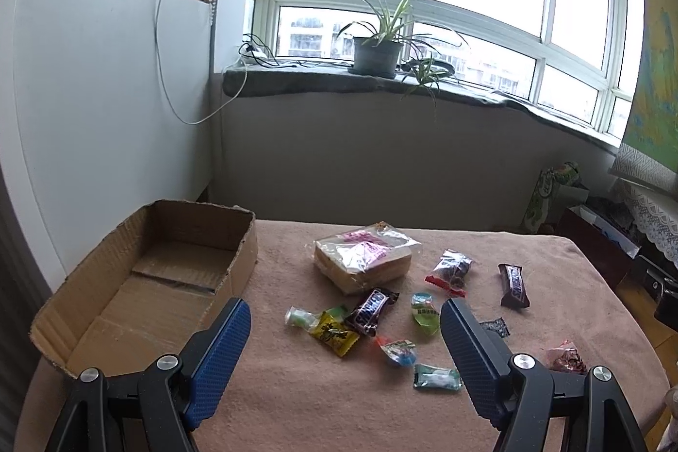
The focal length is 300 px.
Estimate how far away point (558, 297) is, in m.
0.352
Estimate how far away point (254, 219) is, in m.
0.330
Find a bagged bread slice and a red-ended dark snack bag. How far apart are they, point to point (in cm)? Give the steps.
Bagged bread slice: at (360, 259), depth ~ 33.2 cm
Red-ended dark snack bag: at (449, 272), depth ~ 35.8 cm
Difference across the image ~ 11.7 cm
Depth difference = 35.8 - 33.2 = 2.6 cm
Distance = sqrt(difference across the image**2 + depth difference**2) = sqrt(11.7**2 + 2.6**2) = 12.0 cm
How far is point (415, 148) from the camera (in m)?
0.842
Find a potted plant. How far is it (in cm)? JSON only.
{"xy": [376, 53], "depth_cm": 74.5}
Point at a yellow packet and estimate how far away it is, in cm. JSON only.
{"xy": [331, 329], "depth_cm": 27.8}
